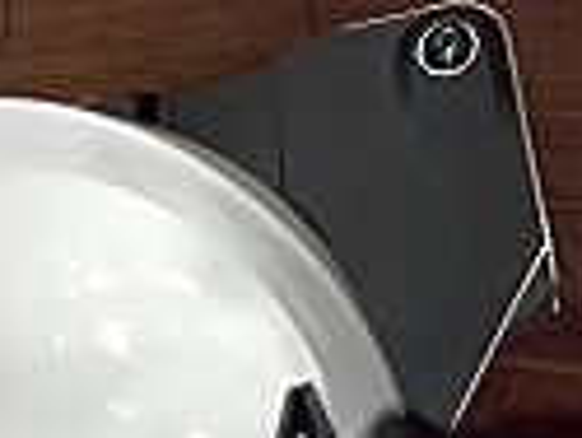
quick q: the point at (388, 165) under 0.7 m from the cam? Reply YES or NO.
YES
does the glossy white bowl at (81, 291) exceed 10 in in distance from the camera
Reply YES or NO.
NO
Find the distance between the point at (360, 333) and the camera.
It's about 132 mm away.
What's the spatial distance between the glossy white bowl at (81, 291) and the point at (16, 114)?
Close to 63 mm.
